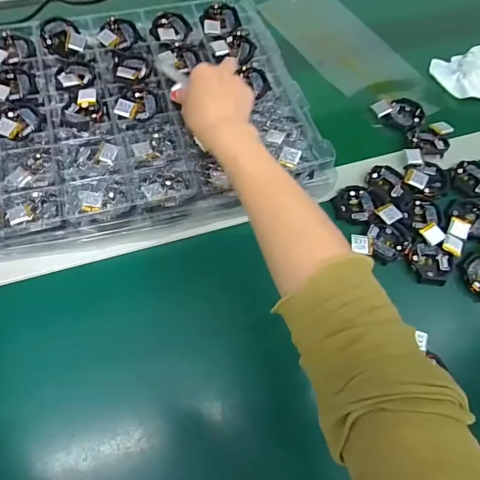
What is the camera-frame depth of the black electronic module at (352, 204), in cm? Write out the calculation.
Edge pixels: (331, 204), (374, 204)
True size parallel to the image plane ≈ 5.0 cm
Size in the image = 374 − 331 = 43 px
Focal length ≈ 390 px
Depth = focal length × true size / size in the image = 390 × 5.0 / 43 = 45.3 cm
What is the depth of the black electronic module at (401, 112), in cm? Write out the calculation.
Edge pixels: (375, 117), (424, 111)
True size parallel to the image plane ≈ 6.6 cm
Size in the image = √((424 − 375)² + (117 − 111)²) = 49 px
Depth = focal length × true size / size in the image = 390 × 6.6 / 49 = 52.5 cm
